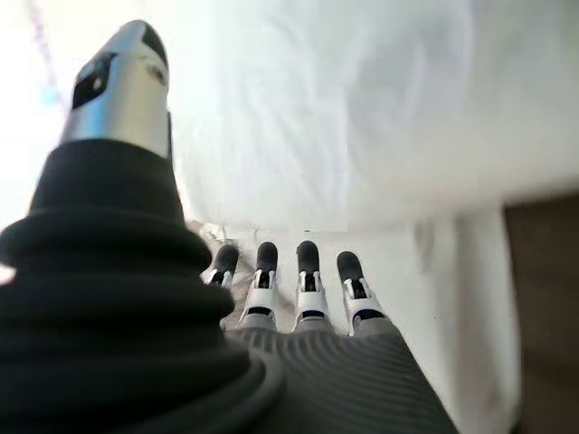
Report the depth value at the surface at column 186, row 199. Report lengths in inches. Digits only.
42.0
